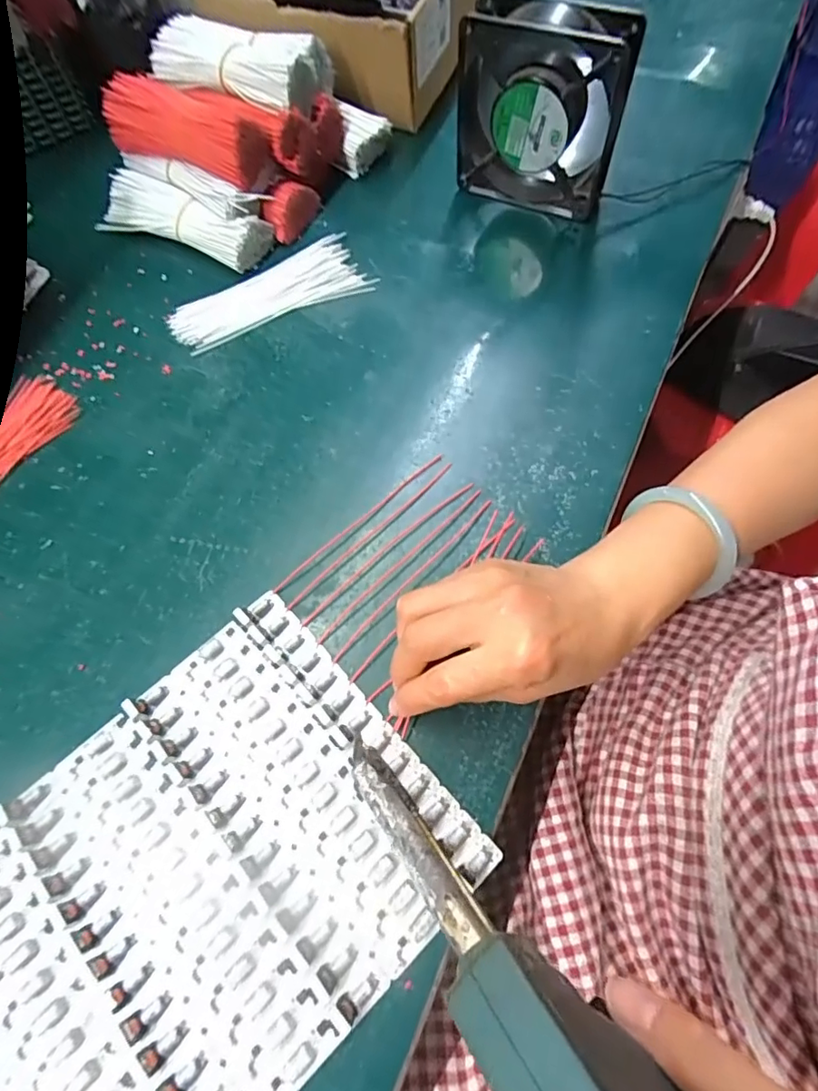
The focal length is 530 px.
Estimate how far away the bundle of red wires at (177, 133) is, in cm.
43.8
